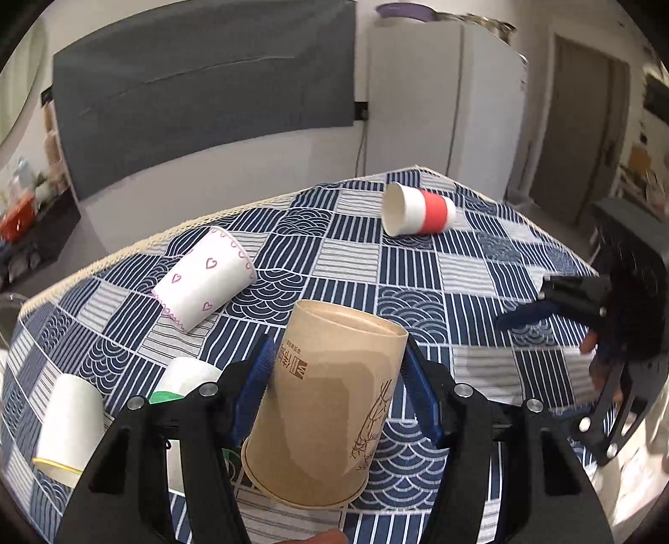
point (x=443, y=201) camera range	0.326 meters
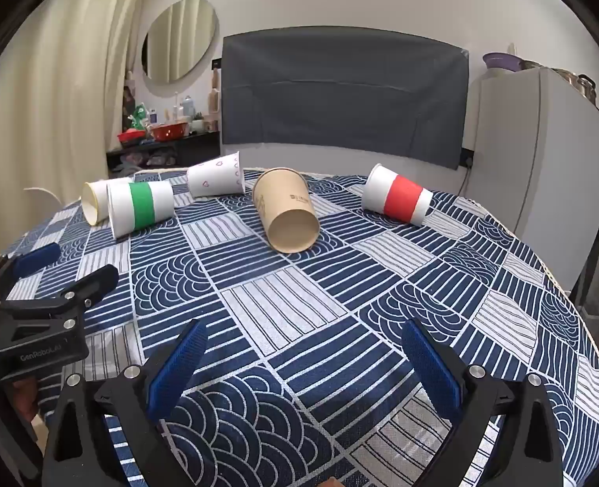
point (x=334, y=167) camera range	1.043 meters
